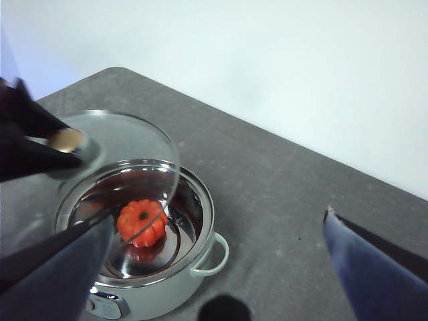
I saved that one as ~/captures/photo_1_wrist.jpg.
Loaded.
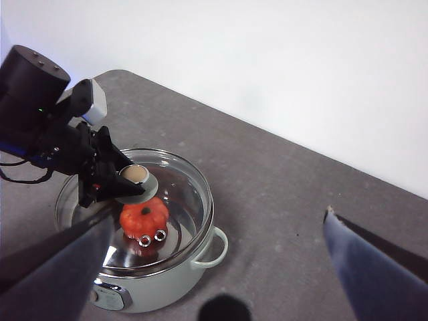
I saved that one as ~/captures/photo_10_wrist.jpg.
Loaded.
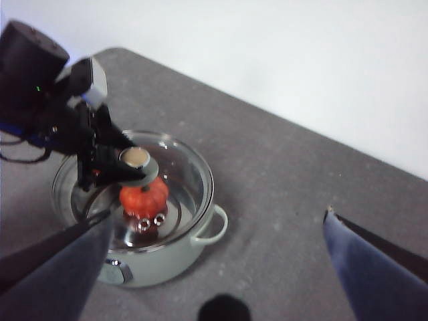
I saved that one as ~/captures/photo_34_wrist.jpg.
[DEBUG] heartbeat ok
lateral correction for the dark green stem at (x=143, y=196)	left
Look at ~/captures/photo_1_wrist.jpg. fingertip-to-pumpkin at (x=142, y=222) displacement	12 cm to the left, 20 cm down and 31 cm forward
